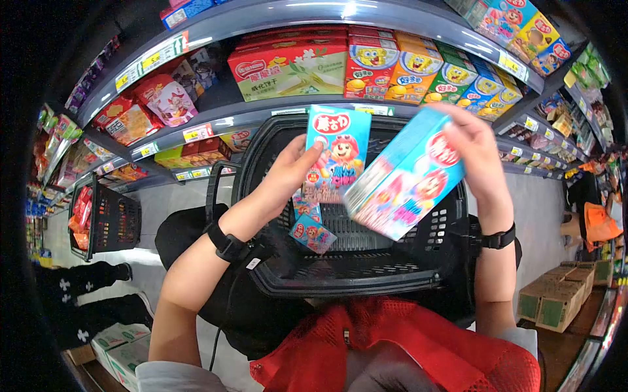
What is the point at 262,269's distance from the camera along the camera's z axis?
37.9 cm

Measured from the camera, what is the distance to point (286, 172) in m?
0.239

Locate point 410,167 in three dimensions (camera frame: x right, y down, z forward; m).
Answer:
(0.070, -0.039, 0.171)

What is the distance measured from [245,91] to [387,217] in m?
0.404

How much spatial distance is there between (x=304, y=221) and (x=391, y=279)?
34.0cm

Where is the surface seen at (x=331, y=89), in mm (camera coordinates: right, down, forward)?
(-2, -267, 386)

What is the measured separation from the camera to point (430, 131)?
15.4 centimetres

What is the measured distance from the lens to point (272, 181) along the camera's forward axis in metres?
0.235

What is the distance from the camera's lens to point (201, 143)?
0.544 m

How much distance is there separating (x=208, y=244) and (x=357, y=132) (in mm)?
247

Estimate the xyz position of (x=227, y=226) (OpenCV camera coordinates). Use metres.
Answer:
(-0.132, 0.020, 0.227)

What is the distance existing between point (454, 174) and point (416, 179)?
5.2 cm

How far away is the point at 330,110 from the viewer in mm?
245

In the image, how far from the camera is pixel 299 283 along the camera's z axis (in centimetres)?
36.1

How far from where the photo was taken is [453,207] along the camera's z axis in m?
0.419

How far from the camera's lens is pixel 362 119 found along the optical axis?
0.258m
